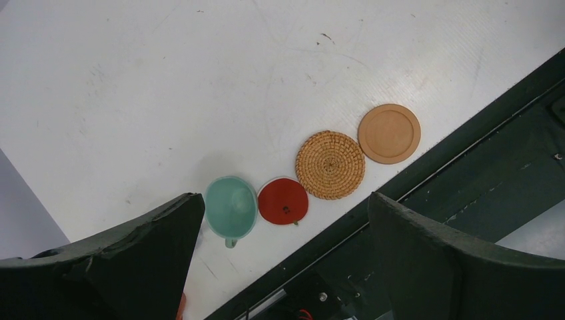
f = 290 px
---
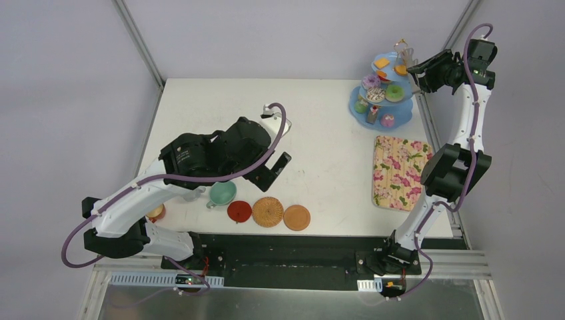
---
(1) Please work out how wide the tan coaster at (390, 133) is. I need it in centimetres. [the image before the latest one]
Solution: About 9.0 centimeters.
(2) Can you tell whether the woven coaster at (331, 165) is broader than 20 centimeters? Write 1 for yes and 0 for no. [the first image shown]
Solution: 0
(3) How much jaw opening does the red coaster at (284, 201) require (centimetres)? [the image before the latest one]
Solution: 8.4 centimeters
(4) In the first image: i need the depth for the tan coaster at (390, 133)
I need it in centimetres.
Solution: The camera is 43.2 centimeters from the tan coaster at (390, 133).
